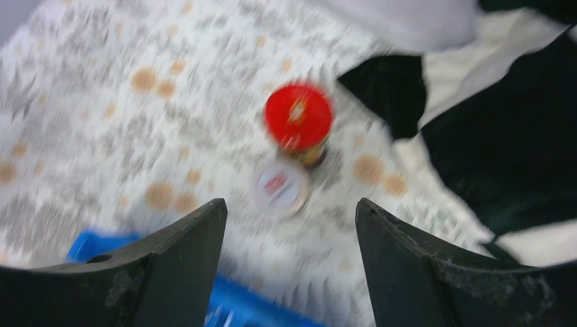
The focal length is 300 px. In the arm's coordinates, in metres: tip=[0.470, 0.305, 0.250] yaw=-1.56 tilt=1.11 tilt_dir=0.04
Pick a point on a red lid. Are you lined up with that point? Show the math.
Red lid: pixel (297, 108)
Going straight down, the gripper lands at: (303, 223)
Offset right in the image ≈ 0.000 m
Offset up in the image ≈ 0.099 m
Image right, in the arm's axes = (cos(yaw), sin(yaw)) = (cos(-1.56), sin(-1.56)) = (0.011, -1.000)
Image up, in the arm's axes = (-sin(yaw), cos(yaw)) = (1.000, 0.011)
Move = offset right * image right + offset up * image up = 0.000 * (0.011, -1.000) + 0.099 * (1.000, 0.011) = (0.099, 0.001) m
Target = tip + move = (0.470, 0.305) + (0.099, 0.001) = (0.569, 0.306) m
Length of the move = sqrt(0.099^2 + 0.001^2) = 0.099 m
Lined up (within 0.02 m)? 0.099 >= 0.02, so no
